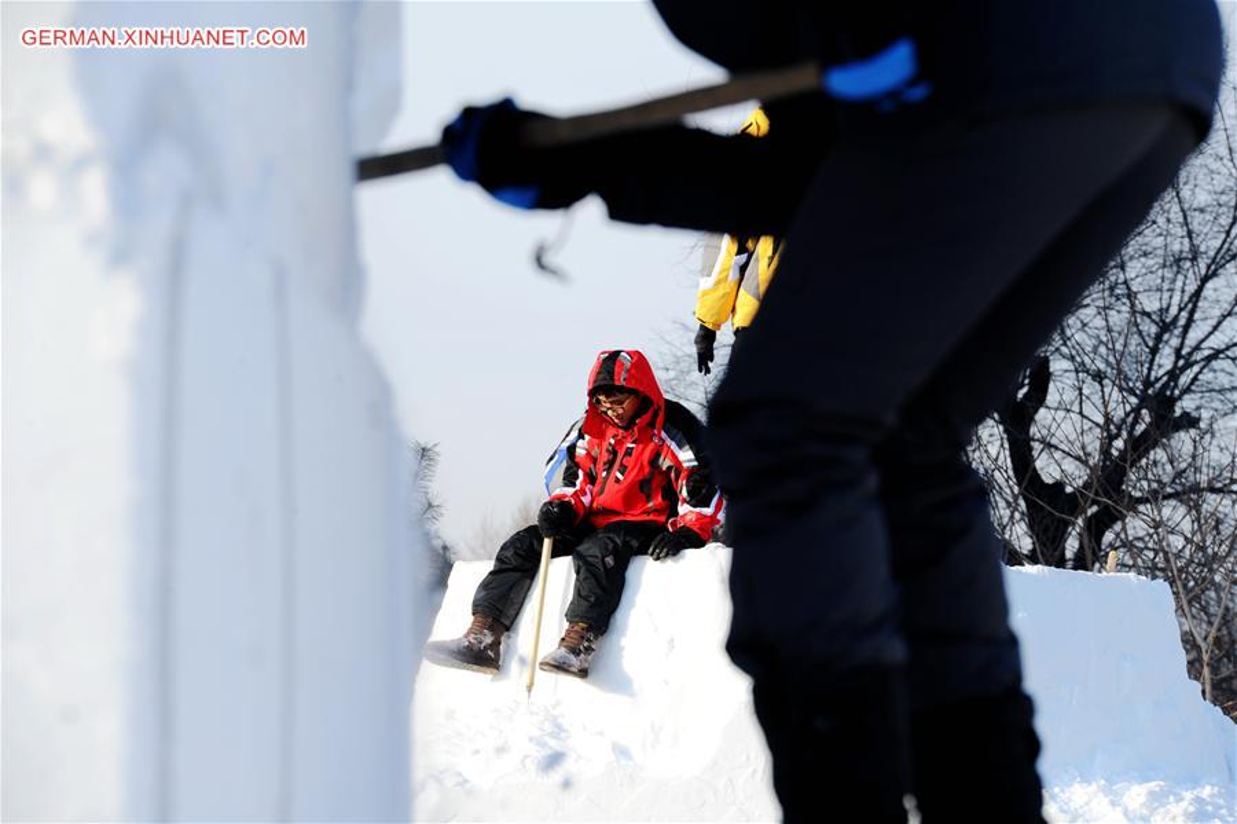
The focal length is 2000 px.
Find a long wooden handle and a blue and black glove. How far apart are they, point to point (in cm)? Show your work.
Long wooden handle: pixel (616, 117), depth ≈ 291.6 cm
Blue and black glove: pixel (510, 158), depth ≈ 299.4 cm
Difference across the image ≈ 16.6 cm
Depth difference = 299.4 − 291.6 = 7.8 cm
Total distance = √(difference across the image² + depth difference²) = √(16.6² + 7.8²) = 18.3 cm
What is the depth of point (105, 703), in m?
2.63
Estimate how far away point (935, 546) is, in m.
2.89
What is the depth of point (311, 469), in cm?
275.4
